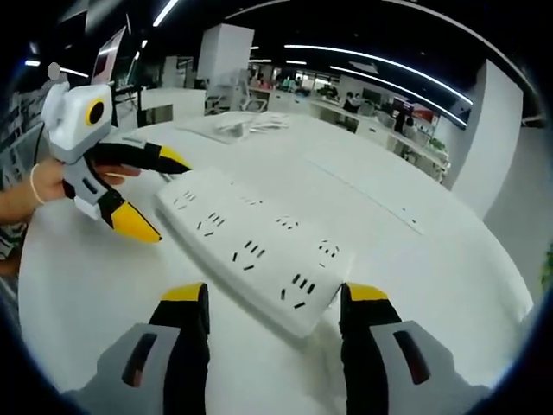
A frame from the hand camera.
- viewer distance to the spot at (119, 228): 119 mm
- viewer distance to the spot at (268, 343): 105 mm
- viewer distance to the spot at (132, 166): 171 mm
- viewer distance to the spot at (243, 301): 128 mm
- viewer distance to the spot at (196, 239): 147 mm
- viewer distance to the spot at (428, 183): 496 mm
